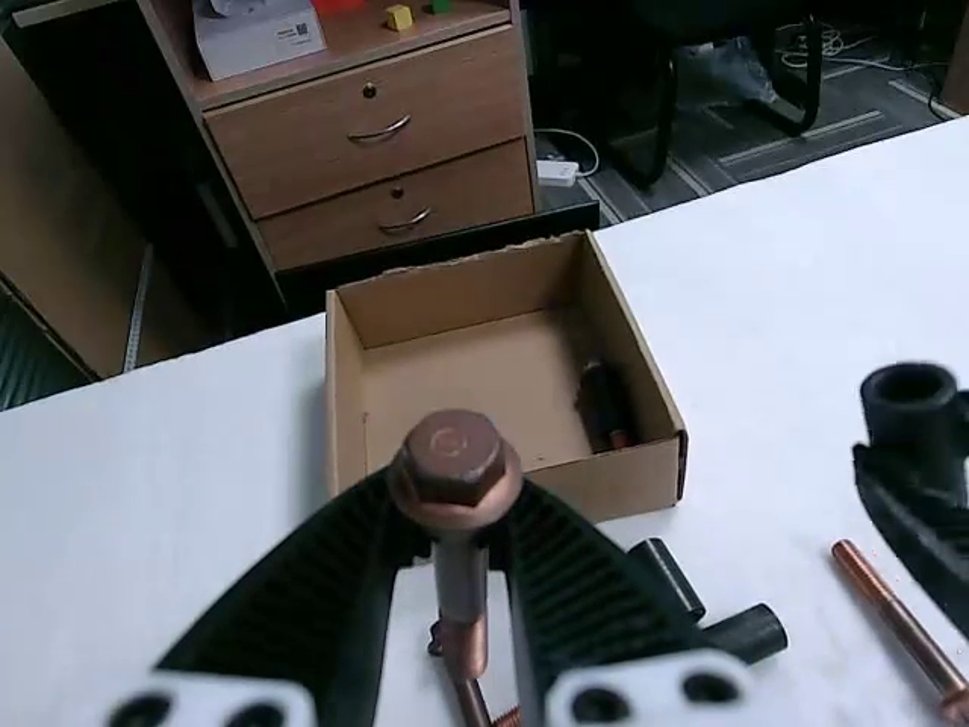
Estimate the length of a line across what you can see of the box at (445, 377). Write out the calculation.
Real size ≈ 16.3 cm
Endpoints: (326, 377), (659, 377)
Size in pixels = 659 - 326 = 333 px
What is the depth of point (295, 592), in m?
0.10
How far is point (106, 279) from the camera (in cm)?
128.6
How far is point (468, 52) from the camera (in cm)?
112.6
